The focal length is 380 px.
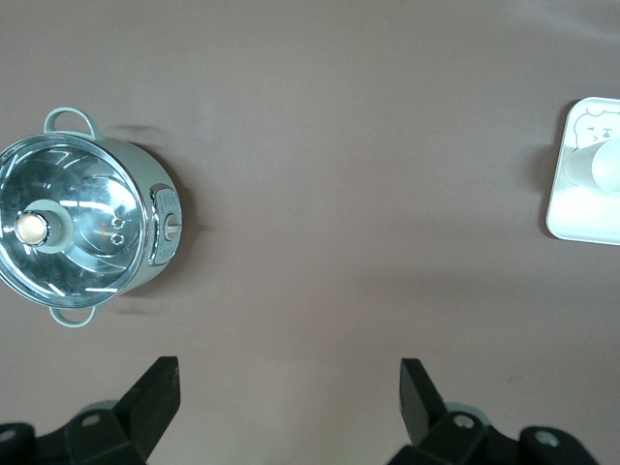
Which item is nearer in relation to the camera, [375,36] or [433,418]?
[433,418]

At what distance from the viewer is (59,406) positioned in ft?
2.305

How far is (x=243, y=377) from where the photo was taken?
0.675 metres

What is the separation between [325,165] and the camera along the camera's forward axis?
0.612 meters

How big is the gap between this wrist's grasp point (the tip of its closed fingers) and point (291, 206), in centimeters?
47.5

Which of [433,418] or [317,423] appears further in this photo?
[317,423]

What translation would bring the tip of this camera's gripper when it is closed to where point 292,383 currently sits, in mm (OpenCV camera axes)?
(-27, 200, 508)

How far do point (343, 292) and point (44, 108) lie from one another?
23.15 inches

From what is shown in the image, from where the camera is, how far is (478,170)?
0.601 metres

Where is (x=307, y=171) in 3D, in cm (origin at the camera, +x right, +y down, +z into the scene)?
(-0.9, -10.6, 61.5)

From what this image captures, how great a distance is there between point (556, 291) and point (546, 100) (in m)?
0.310

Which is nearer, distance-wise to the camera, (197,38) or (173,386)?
(173,386)

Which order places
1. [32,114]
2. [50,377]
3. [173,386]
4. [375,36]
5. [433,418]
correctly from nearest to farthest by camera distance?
[433,418]
[173,386]
[375,36]
[32,114]
[50,377]

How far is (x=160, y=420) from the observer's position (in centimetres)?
13.3

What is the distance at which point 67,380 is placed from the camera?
0.694 meters

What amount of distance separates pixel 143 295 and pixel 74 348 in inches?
6.81

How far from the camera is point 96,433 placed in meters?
0.099

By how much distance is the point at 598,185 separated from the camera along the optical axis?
53.7 cm

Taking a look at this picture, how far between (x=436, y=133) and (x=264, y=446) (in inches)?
24.87

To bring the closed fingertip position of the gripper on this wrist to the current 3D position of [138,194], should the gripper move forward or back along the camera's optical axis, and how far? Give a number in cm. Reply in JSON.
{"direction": "forward", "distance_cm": 32.9}

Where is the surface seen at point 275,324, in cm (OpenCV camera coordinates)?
(-6.6, 15.3, 65.7)

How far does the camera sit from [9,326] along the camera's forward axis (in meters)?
0.683

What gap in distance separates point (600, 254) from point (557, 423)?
308mm

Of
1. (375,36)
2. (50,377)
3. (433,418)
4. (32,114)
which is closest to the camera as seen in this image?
(433,418)

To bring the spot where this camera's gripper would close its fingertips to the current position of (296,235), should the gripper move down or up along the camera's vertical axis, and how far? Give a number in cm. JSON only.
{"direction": "up", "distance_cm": 6.4}

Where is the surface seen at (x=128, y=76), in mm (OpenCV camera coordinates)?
(-301, -262, 606)

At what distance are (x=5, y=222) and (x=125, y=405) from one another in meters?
0.550
